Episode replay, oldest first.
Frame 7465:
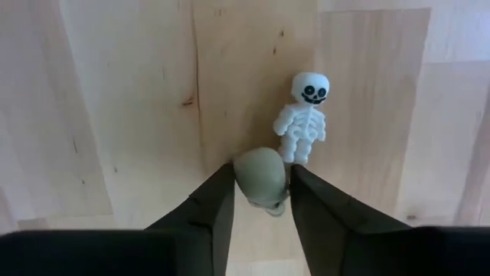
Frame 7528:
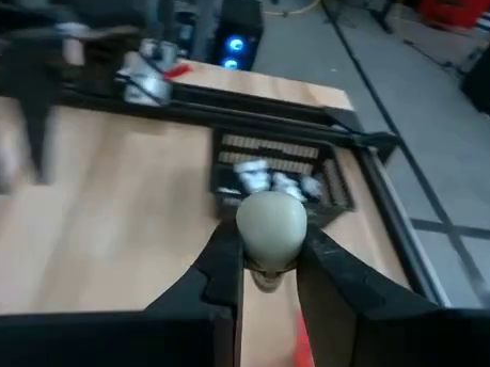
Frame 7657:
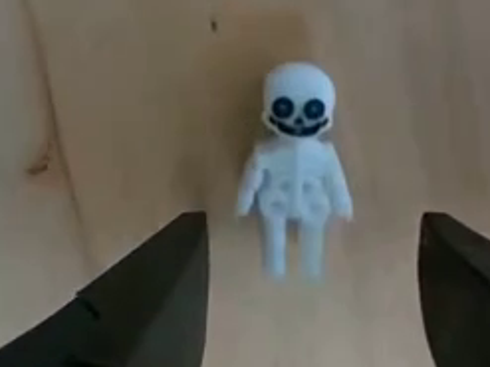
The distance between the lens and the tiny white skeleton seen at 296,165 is four inches.
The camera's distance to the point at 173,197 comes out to five inches.
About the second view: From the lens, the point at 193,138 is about eighteen inches away.
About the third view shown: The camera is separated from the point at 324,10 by four inches.
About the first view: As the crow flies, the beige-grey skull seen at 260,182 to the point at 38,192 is four inches.
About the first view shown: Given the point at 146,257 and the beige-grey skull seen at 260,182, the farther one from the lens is the beige-grey skull seen at 260,182.
